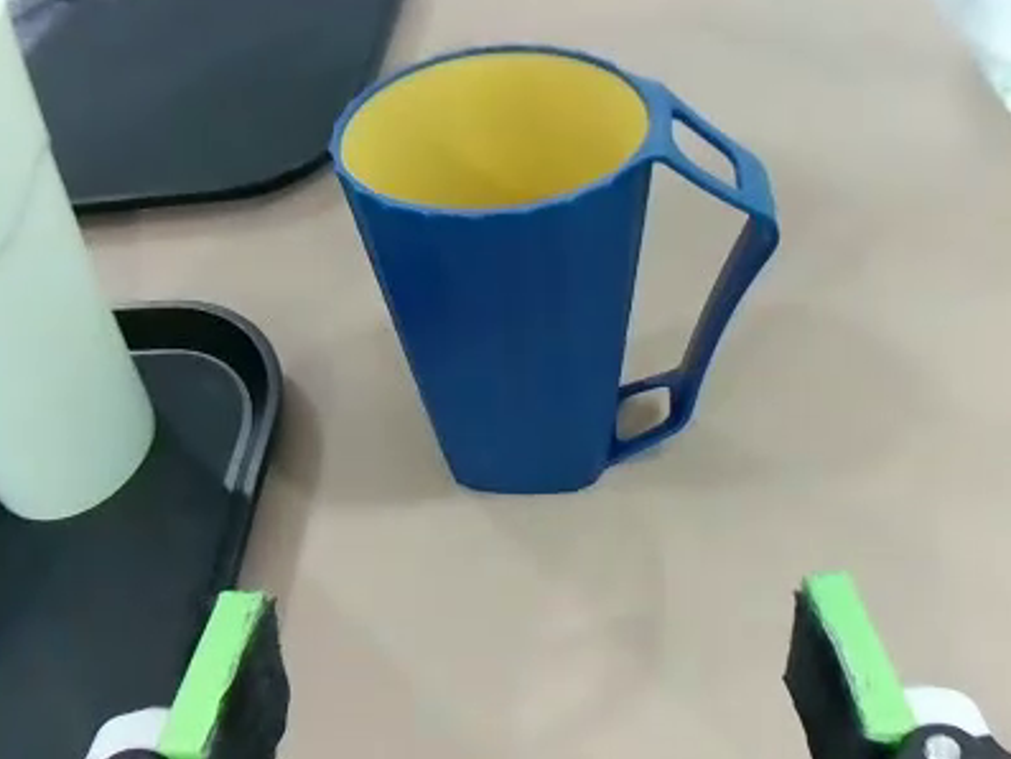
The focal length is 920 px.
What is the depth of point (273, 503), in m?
0.287
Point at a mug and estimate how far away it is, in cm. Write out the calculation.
Position in the image: (538, 299)
Endpoints: (391, 316), (768, 174)
Span in pixels = √((768 − 391)² + (316 − 174)²) = 403 px
Physical span ≈ 10.1 cm
Distance from the camera = focal length × physical span / span in pixels = 920 × 10.1 / 403 = 23.1 cm
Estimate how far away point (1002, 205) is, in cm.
36.9
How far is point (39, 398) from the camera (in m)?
0.248
